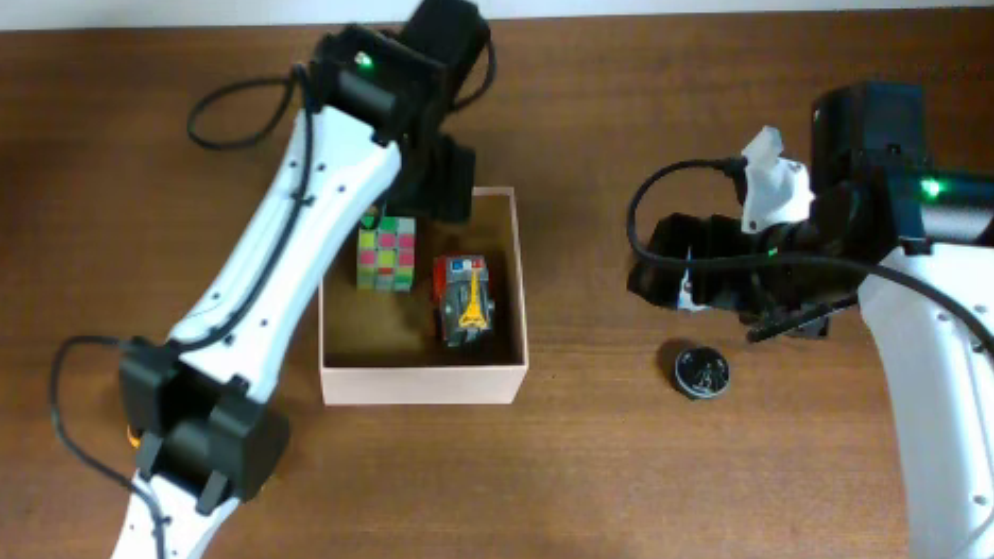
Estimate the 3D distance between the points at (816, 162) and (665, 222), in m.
0.111
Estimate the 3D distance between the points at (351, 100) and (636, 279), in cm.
29.5
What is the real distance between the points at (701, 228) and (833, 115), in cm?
11.5
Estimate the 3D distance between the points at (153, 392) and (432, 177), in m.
0.308
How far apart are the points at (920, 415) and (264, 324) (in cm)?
34.5
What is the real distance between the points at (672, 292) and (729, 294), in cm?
3.9
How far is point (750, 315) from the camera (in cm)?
67.8
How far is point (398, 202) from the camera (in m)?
0.764
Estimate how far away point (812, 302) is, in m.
0.638
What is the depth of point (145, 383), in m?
0.567
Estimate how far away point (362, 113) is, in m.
0.584
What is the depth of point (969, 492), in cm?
43.3
